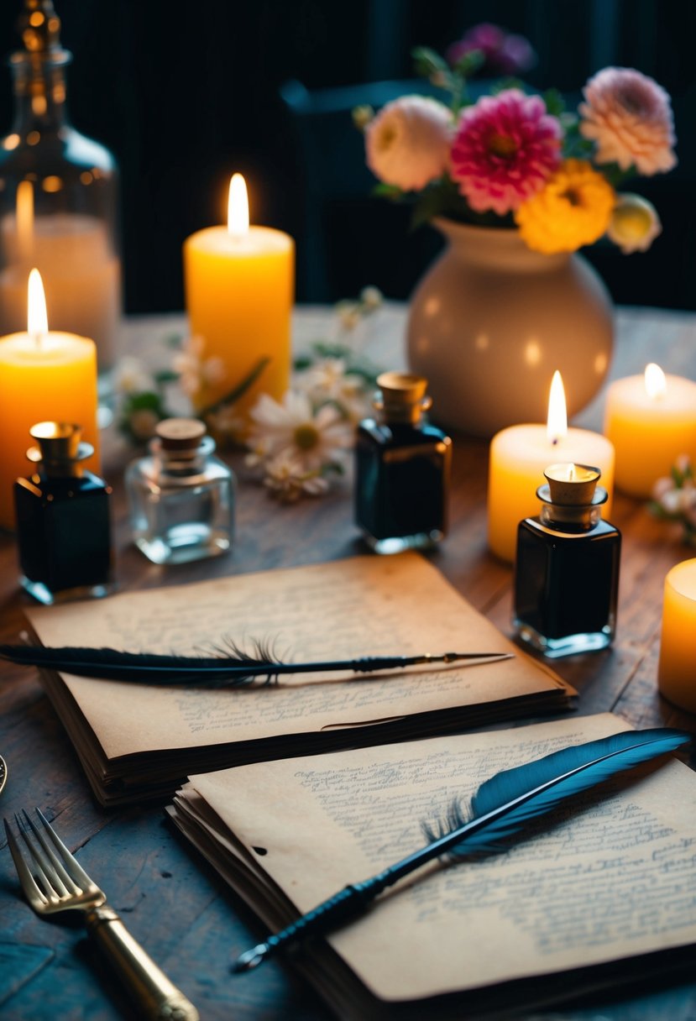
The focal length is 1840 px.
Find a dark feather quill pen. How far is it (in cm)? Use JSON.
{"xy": [487, 823], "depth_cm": 77.0}
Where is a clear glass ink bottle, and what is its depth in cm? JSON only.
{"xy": [567, 567], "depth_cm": 89.5}
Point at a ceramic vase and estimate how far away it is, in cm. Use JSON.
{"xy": [505, 330], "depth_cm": 112.1}
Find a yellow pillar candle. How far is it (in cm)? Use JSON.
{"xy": [239, 306], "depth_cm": 115.6}
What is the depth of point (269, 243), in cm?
117.2
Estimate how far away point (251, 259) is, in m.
1.144
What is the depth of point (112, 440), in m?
1.187
